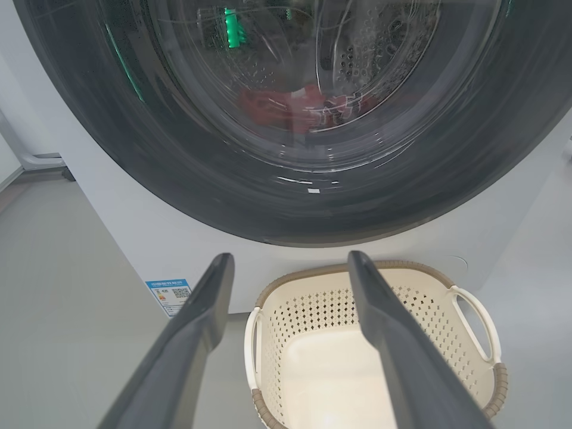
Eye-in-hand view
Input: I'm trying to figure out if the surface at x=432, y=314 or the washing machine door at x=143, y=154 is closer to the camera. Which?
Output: the washing machine door at x=143, y=154
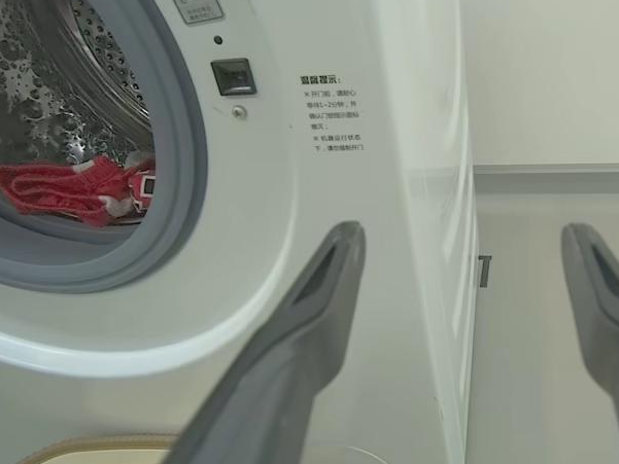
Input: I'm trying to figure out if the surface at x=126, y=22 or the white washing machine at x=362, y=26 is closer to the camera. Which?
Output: the white washing machine at x=362, y=26
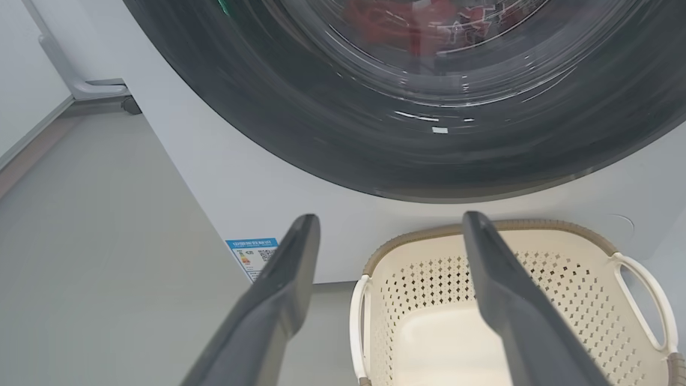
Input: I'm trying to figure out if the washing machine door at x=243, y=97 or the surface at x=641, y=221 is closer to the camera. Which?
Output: the washing machine door at x=243, y=97
